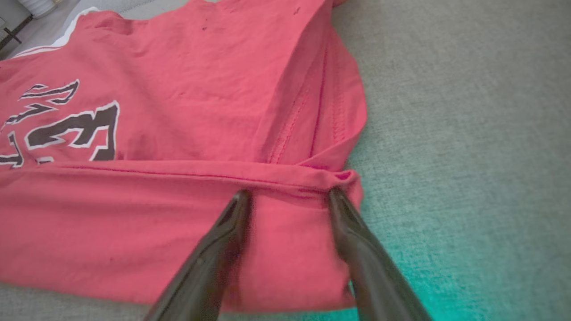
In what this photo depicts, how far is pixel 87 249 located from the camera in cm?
10.3

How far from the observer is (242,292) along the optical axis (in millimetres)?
85

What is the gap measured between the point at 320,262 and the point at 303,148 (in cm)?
5.3

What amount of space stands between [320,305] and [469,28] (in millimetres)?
173

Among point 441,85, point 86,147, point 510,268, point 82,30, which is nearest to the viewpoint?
point 510,268

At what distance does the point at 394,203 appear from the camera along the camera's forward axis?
9.1 centimetres

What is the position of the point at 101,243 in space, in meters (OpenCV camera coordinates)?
(-0.089, 0.032, 0.103)

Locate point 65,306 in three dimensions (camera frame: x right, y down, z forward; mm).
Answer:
(-108, 63, 101)

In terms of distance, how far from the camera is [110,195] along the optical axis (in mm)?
108

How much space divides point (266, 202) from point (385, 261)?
5.3 centimetres

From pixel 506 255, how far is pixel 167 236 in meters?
0.137

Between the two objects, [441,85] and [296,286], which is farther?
[441,85]

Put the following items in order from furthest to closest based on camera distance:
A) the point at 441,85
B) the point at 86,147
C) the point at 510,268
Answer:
the point at 86,147
the point at 441,85
the point at 510,268

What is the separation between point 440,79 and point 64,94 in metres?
0.254

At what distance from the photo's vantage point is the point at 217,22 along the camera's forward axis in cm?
16.3

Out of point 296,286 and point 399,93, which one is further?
point 399,93

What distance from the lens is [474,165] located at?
0.091 metres

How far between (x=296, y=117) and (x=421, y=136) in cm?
6.0

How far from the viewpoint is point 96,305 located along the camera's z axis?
9.9 centimetres

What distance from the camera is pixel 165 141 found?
121mm

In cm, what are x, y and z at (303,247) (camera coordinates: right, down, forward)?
(0.7, 2.8, 8.8)

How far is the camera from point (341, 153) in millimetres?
102

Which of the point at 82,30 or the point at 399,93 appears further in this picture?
the point at 82,30
